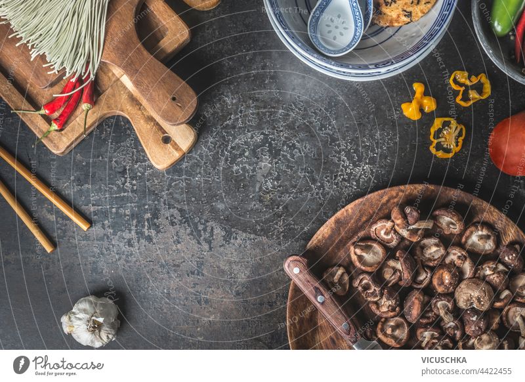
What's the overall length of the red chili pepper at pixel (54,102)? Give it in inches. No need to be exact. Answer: That's around 3 inches.
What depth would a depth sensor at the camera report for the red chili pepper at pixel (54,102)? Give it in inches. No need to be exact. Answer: It's 24 inches away.
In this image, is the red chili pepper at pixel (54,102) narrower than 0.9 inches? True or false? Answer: True.
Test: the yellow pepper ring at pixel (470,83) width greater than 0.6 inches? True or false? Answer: True.
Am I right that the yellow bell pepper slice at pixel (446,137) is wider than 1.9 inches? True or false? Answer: False.
